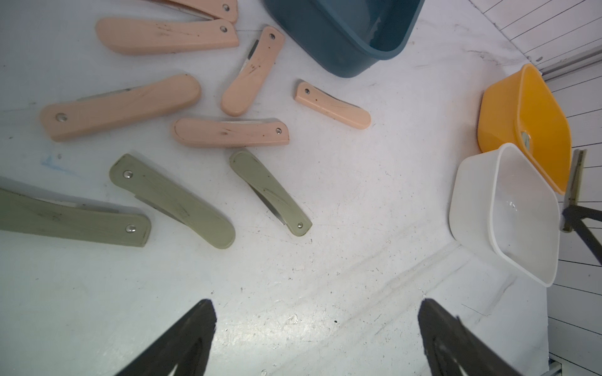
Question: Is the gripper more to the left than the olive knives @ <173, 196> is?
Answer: No.

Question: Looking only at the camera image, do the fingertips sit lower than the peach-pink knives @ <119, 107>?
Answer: Yes.

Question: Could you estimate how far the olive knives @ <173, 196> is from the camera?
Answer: Approx. 164 millimeters.

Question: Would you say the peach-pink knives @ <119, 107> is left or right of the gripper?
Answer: Left.

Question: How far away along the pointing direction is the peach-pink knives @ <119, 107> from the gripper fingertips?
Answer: Approx. 99 millimeters.

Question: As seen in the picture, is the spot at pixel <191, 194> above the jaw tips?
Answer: Yes.

